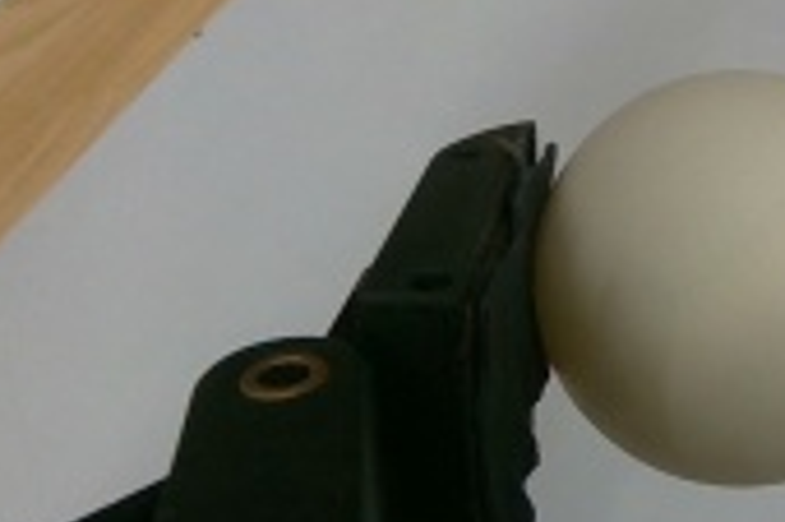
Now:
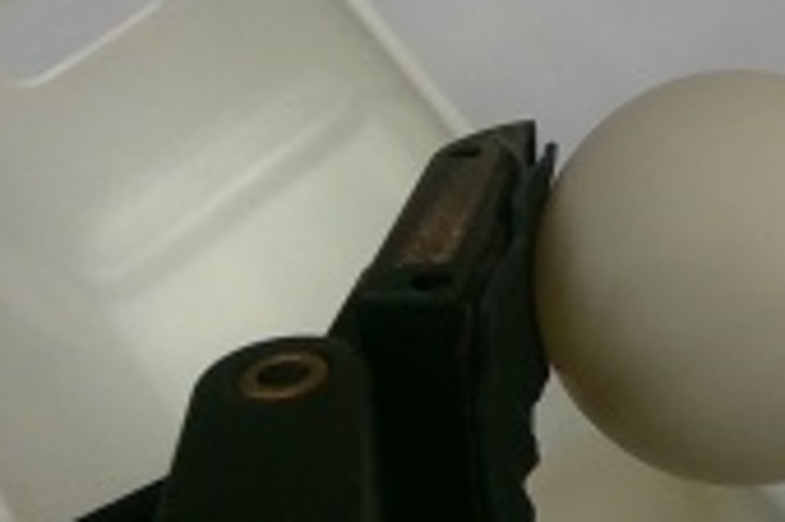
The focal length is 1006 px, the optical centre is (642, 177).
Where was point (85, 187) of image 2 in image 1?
out of view
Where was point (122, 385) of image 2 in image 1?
out of view
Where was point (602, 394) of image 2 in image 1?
on the gripper
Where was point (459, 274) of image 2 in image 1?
on the gripper
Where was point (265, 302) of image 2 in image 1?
out of view
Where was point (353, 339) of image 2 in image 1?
on the gripper
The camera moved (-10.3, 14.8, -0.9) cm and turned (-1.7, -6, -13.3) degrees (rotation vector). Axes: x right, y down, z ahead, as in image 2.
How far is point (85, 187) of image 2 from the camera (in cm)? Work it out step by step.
Same point in image 1: out of view, so can't triangulate
Depth by eye ≈ 25.9 cm
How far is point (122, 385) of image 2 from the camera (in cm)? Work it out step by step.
Same point in image 1: out of view, so can't triangulate
Depth by eye ≈ 24.9 cm
